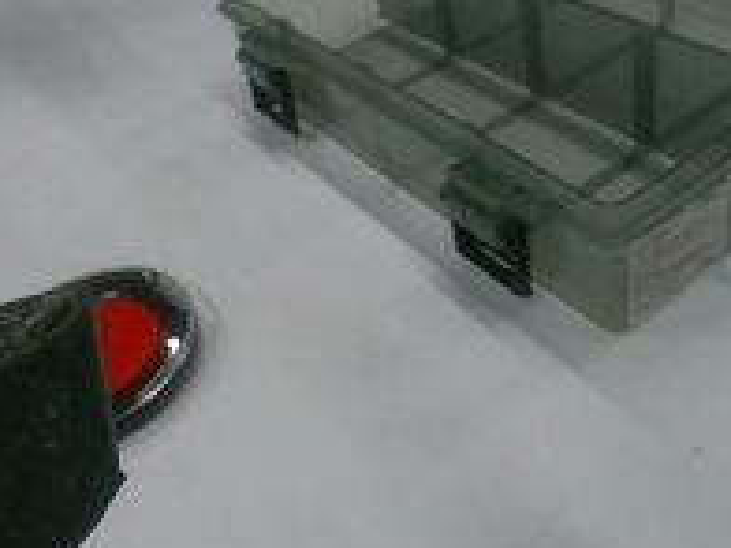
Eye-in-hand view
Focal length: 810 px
Query: Depth of the point at (x=624, y=490) from the viewer?
[A] 80 millimetres
[B] 162 millimetres
Result: [B]
Query: How far away from the viewer does the point at (x=557, y=113) sit?
[A] 267 millimetres
[B] 480 millimetres
[C] 1554 millimetres
[D] 864 millimetres
Result: [A]
Query: What distance separates the point at (x=460, y=397) from the camera?
[A] 192 millimetres
[B] 324 millimetres
Result: [A]
Query: Find the depth of the point at (x=725, y=296).
[A] 370 millimetres
[B] 195 millimetres
Result: [B]
Query: For the log: distance between the point at (x=460, y=397) and the point at (x=624, y=490)?
[A] 86 millimetres
[B] 46 millimetres
Result: [B]
